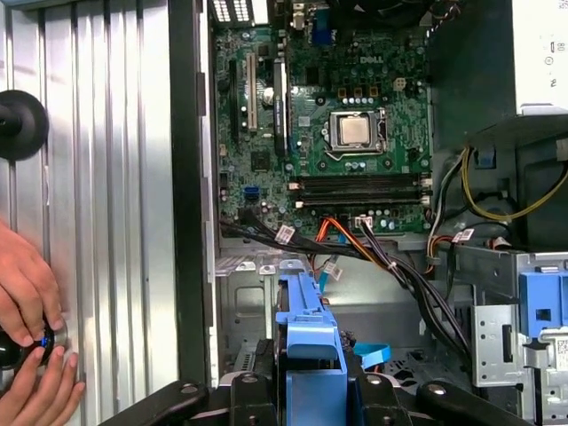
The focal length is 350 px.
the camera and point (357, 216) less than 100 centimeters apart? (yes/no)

yes

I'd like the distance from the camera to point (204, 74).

25.5 centimeters

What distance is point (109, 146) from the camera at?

42.4 centimeters

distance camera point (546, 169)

36.6 centimeters

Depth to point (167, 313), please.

42.0 centimeters

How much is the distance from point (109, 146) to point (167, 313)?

21.4 centimeters

